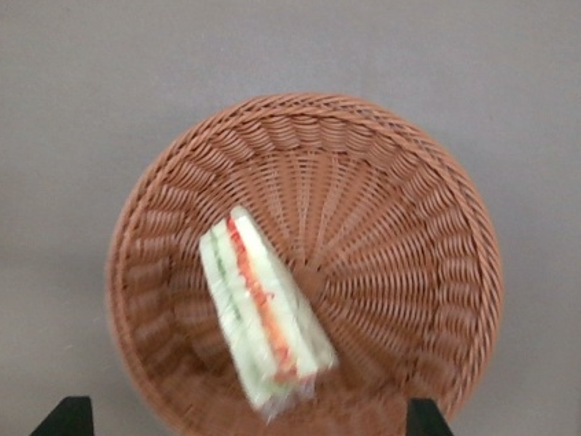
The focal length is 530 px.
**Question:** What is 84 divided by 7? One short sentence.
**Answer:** 84 divided by 7 is 12.

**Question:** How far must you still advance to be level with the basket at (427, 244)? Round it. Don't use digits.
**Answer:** Twenty-seven centimetres.

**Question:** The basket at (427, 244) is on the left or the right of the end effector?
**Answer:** Right.

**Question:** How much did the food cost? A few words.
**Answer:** Can't tell from the photo.

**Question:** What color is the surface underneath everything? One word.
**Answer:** Gray

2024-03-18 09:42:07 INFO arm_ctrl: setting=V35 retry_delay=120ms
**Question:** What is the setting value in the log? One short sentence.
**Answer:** The setting value is V35.

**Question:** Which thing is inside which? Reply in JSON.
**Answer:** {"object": "wrapped sandwich", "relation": "in", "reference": "wicker basket"}

